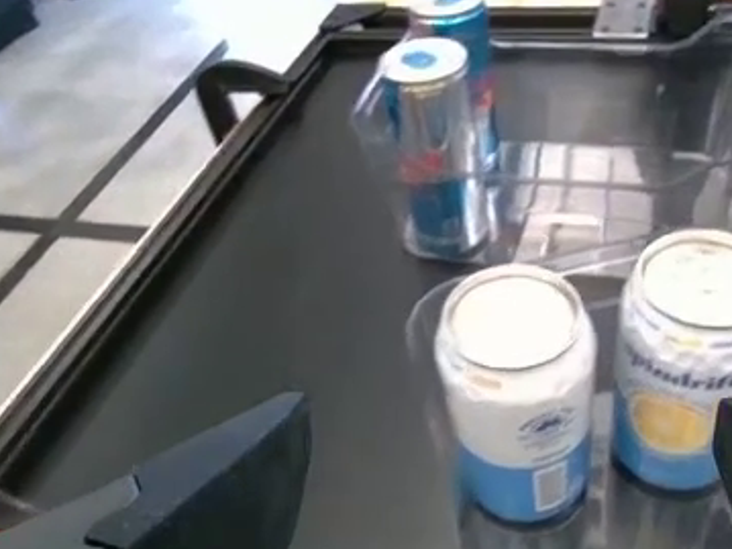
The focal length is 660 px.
(1) Estimate the true distance between the spot at pixel <500, 31> and the spot at pixel <584, 531>. No need to be exact. Reply in plain English.
Solution: Just about 55 cm.
(2) Estimate the true distance between the spot at pixel <9, 74> and the spot at pixel <96, 386>. No need to be exact. Reply in plain English.
Solution: Just about 309 cm.
(3) Estimate the true distance between the spot at pixel <539, 284> and the spot at pixel <702, 435>. No need to be exact. Reply in plain English.
Solution: Just about 10 cm.
(4) Say which is nearer to the lens: the spot at pixel <96, 386> or the spot at pixel <9, 74>. Reply in plain English.
Solution: It looks like the spot at pixel <96, 386> is nearer.
(5) is the spot at pixel <500, 31> more distant from the lens than the spot at pixel <584, 531>
Solution: Yep.
(6) Need depth of the spot at pixel <76, 227> from the camera. No need to be exact. Reply in plain English.
Solution: It's about 215 cm away.
(7) Need depth of the spot at pixel <539, 284> from the camera. No need to be exact. Reply in plain English.
Solution: About 26 cm from the camera.
(8) Estimate the distance from the camera to the spot at pixel <702, 435>. No need to be exact. Reply in plain English.
Solution: The depth is 27 cm.
